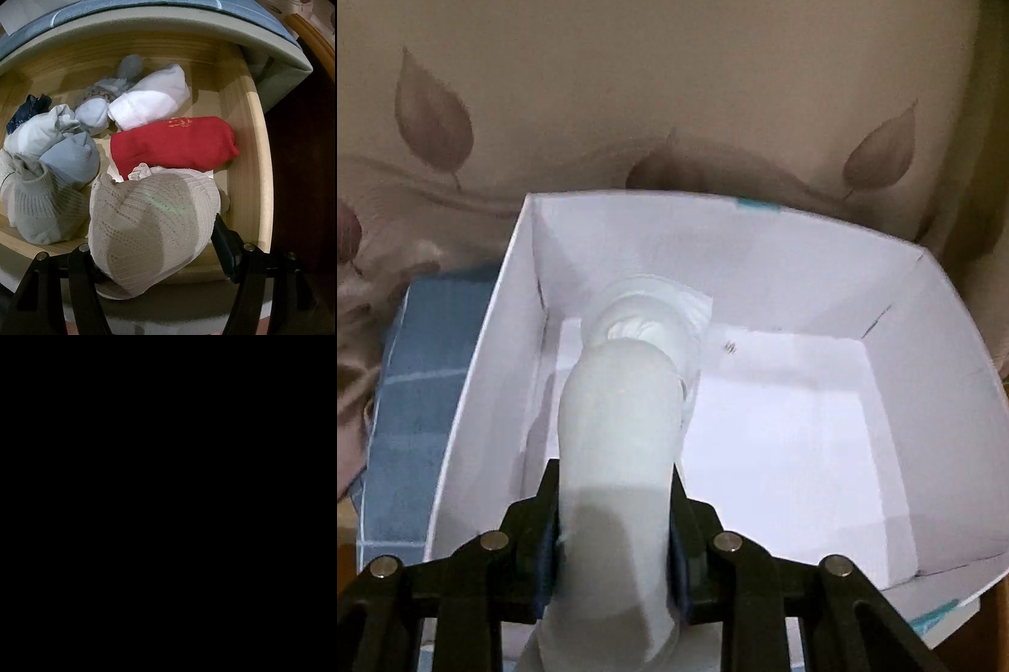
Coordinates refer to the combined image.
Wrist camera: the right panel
Prompt: Need depth of the blue checked cloth seen at (x=422, y=376) from the camera. Use m.
Response: around 0.23 m

Prompt: Need depth of the rolled white underwear seen at (x=622, y=438) from the camera. Use m.
Response: around 0.09 m

Prompt: Need depth of the beige leaf-print quilt seen at (x=434, y=123) from the camera. Use m.
Response: around 0.17 m

Prompt: Need depth of the open white cardboard box seen at (x=798, y=256) from the camera. Use m.
Response: around 0.25 m

Prompt: Need depth of the surface at (x=878, y=433) from the camera. Use m.
Response: around 0.26 m

Prompt: Need depth of the surface at (x=764, y=450) from the camera. Use m.
Response: around 0.24 m

Prompt: Report the depth value at the surface at (x=358, y=464). Use m.
Response: around 0.34 m

Prompt: What depth does the camera see the surface at (x=737, y=582) at, in m?
Response: around 0.06 m

